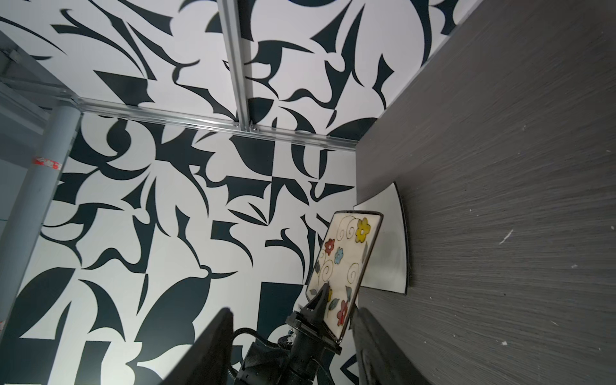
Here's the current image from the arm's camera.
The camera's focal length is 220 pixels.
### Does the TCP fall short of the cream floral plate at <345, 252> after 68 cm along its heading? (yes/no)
no

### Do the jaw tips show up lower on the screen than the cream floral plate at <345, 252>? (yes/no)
yes

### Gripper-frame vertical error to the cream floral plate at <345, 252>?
20.9 cm down

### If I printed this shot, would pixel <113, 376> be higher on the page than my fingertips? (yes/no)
no

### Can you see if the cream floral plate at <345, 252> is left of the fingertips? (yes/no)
no

